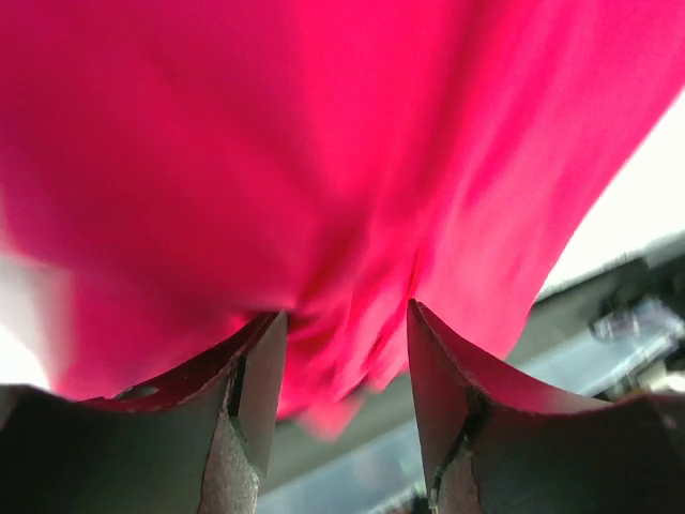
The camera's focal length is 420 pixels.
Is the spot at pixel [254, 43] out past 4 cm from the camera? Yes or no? yes
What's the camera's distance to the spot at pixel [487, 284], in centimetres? approximately 21.7 cm
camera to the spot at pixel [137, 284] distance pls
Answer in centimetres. approximately 11.9 cm
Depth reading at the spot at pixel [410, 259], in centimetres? approximately 16.3 cm
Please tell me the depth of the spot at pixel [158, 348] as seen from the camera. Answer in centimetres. approximately 14.1 cm
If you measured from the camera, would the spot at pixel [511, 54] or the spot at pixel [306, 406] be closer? the spot at pixel [511, 54]
